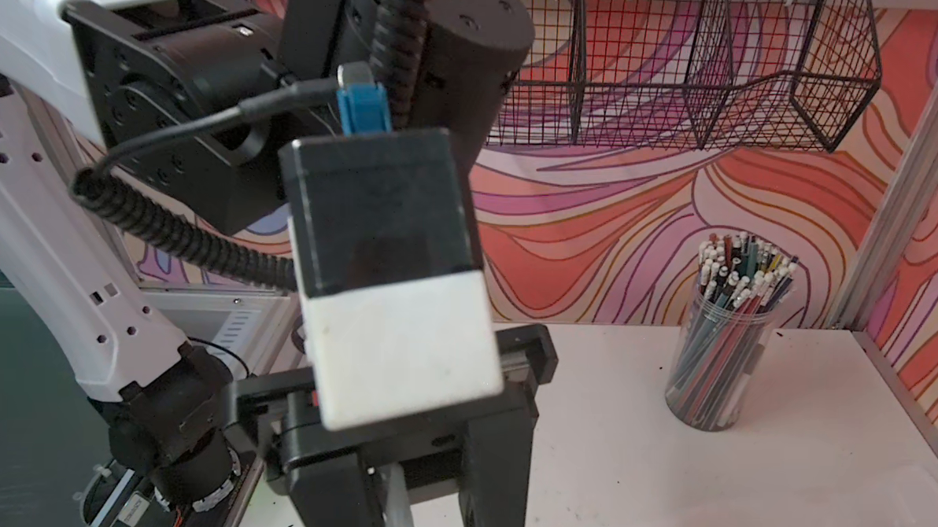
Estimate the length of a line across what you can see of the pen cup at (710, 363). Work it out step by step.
Physical span ≈ 7.7 cm
Edges: (676, 352), (749, 377)
Span in the image = √((749 - 676)² + (377 - 352)²) = 77 px
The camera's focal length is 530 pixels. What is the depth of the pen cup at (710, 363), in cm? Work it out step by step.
Distance = focal length × physical span / span in the image = 530 × 7.7 / 77 = 53.0 cm
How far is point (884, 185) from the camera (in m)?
0.655
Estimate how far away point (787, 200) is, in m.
0.667
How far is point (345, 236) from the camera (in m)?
0.090
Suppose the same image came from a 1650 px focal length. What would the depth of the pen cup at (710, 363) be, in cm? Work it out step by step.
Distance = focal length × physical span / span in the image = 1650 × 7.7 / 77 = 165.0 cm
